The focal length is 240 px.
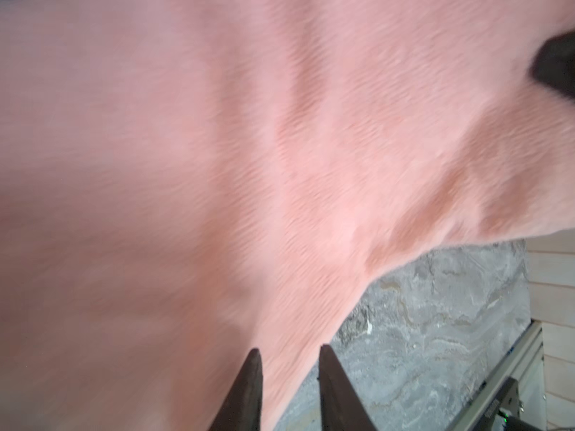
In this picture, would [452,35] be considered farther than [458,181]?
No

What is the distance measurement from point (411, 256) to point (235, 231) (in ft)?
0.36

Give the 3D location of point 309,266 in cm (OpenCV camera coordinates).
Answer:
(1.1, 2.4, 12.1)

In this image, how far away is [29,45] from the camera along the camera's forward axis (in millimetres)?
72

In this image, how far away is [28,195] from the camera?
7.5 cm

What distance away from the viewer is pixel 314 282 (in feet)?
0.41

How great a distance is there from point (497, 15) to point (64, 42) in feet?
0.55

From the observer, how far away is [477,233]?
142 millimetres

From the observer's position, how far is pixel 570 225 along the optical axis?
128mm

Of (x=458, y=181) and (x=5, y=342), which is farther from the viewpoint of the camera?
(x=458, y=181)

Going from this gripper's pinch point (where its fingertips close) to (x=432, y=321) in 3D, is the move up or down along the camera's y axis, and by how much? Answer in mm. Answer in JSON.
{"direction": "down", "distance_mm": 53}

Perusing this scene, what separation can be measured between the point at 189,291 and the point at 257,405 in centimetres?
4.8

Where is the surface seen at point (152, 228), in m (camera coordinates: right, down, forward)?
(-0.051, 0.005, 0.091)

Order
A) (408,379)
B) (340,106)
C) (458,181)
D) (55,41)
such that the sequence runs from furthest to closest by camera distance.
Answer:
(408,379) → (458,181) → (340,106) → (55,41)

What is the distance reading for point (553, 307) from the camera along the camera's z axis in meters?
0.50

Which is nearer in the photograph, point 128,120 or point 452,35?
point 128,120

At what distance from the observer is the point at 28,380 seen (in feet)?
0.26

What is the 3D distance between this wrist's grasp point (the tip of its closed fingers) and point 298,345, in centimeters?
3.5

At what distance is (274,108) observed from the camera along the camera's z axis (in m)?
0.10

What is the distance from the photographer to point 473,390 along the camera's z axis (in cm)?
30.9

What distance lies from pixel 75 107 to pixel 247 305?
0.301ft

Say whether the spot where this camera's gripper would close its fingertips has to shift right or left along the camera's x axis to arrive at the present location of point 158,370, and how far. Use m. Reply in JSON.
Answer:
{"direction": "left", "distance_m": 0.052}

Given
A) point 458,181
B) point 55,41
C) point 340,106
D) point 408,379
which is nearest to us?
point 55,41

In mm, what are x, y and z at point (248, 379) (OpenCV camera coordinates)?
(-12, 48, 74)

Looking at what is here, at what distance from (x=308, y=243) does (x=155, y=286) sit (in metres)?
0.07

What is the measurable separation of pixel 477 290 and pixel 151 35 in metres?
0.41

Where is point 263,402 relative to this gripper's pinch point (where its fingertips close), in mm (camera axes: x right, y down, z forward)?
(-12, 34, 26)
